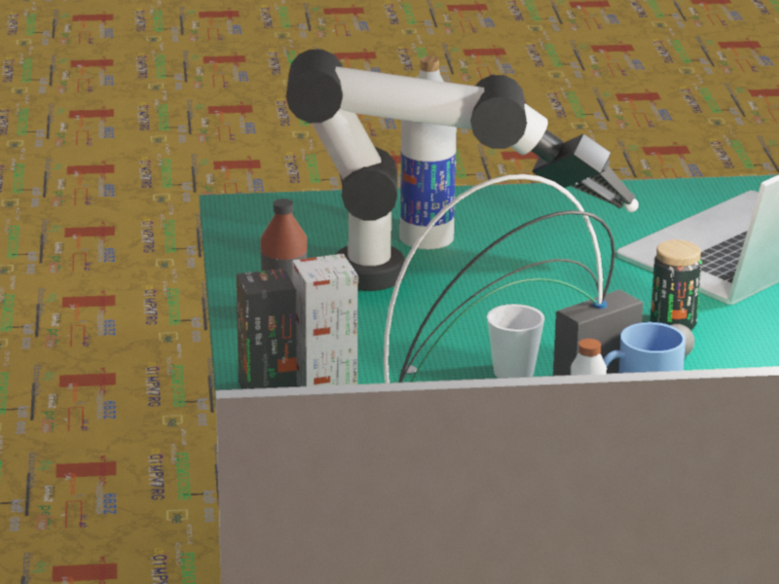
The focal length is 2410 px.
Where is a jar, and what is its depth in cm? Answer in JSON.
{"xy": [676, 283], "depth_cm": 359.5}
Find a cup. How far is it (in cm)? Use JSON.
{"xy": [514, 340], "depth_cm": 345.9}
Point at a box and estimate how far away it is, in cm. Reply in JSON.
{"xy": [325, 321], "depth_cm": 339.2}
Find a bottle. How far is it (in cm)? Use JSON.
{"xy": [426, 175], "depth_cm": 383.9}
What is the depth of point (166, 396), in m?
4.69
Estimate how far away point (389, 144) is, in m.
5.82
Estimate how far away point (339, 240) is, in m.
3.92
